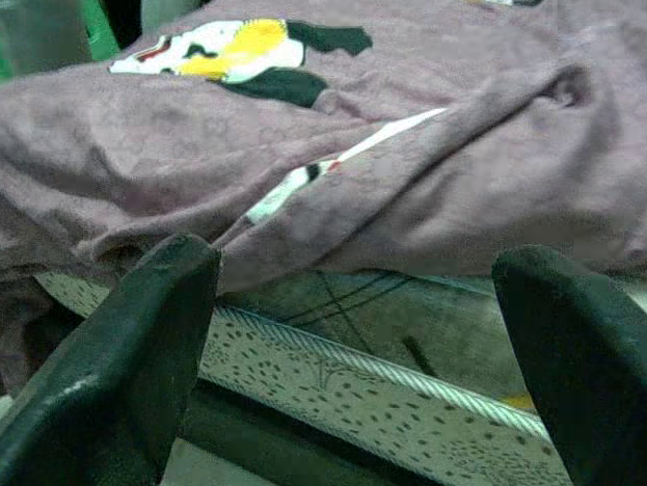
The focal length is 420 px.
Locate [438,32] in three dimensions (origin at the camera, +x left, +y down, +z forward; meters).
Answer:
(-0.127, -0.232, 0.467)

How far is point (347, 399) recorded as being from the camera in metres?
0.302

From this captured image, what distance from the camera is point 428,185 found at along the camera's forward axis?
19.2 centimetres

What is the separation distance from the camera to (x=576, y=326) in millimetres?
71

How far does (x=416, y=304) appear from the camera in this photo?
0.761ft

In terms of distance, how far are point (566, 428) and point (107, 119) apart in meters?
0.282

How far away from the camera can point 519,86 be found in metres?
0.206

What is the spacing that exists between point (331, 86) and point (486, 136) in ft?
0.580

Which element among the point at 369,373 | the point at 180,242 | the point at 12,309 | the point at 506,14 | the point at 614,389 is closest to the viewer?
the point at 614,389

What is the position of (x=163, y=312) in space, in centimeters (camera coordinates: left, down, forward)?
(2.5, 1.1, 6.7)

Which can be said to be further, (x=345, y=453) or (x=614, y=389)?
(x=345, y=453)

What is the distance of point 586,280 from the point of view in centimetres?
7.5

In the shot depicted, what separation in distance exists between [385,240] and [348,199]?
26 mm

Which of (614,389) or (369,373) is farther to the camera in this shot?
(369,373)

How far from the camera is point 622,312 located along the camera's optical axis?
0.067 metres

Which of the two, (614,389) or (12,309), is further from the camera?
(12,309)

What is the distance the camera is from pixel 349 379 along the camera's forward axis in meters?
0.284

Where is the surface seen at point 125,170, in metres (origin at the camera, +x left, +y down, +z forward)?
(0.113, -0.041, 0.241)

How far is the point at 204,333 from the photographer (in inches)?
3.71

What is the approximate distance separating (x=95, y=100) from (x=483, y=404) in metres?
0.307

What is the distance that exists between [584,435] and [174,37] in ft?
1.690

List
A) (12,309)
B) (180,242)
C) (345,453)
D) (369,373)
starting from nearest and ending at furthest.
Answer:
(180,242) → (369,373) → (345,453) → (12,309)

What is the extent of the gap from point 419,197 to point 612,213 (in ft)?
0.293
